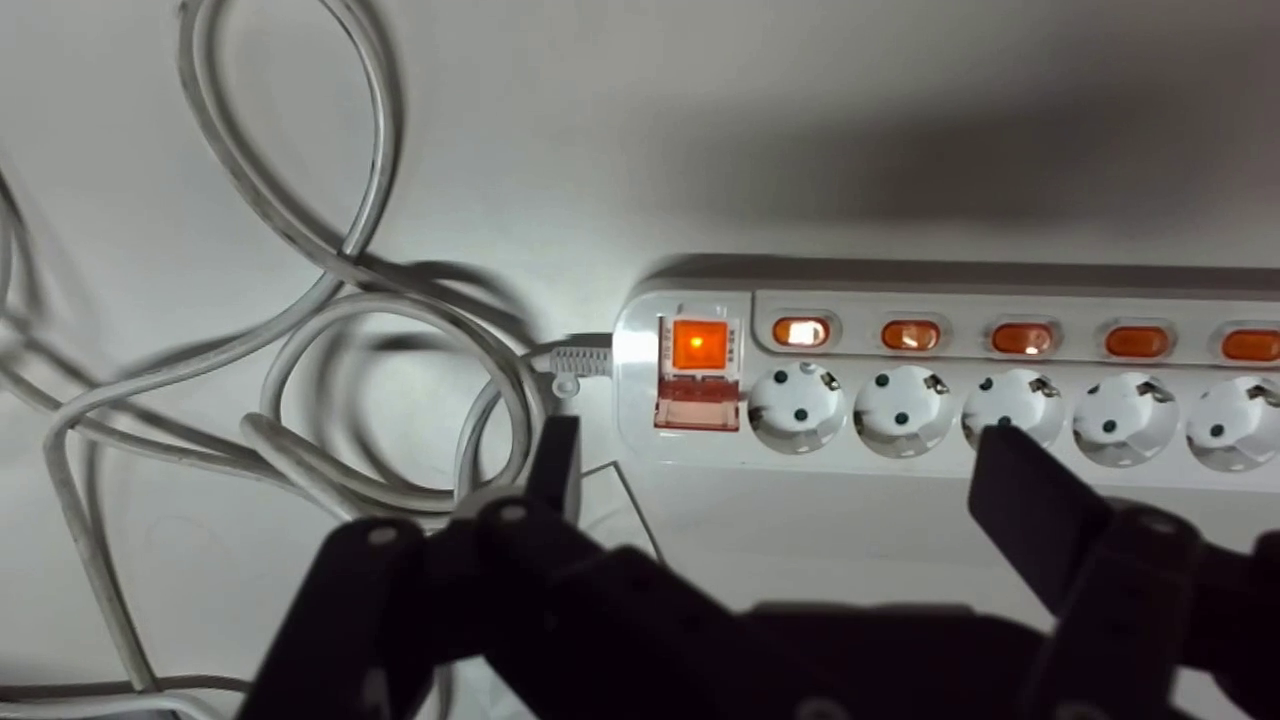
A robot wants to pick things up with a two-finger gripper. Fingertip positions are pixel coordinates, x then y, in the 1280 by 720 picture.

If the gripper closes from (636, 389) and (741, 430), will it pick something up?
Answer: No

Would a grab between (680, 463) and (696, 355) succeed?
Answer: Yes

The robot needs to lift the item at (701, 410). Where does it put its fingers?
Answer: [[693, 453], [696, 372]]

